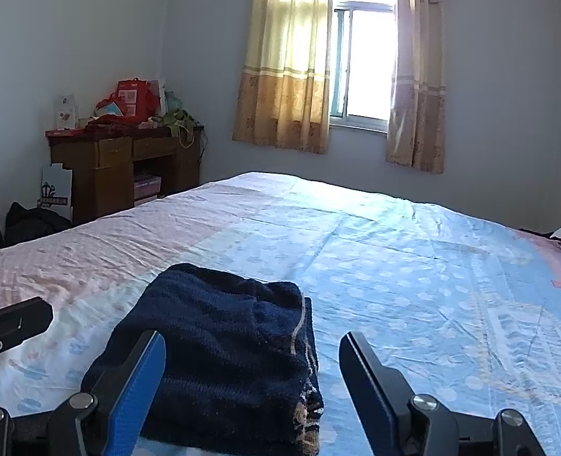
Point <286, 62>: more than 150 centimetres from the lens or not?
Yes.
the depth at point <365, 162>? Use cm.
217.1 centimetres.
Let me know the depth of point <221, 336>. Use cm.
31.6 centimetres.
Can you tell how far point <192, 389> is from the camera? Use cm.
24.6 centimetres.
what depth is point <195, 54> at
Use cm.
241.1 centimetres.
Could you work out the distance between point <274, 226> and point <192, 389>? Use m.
0.605 metres.
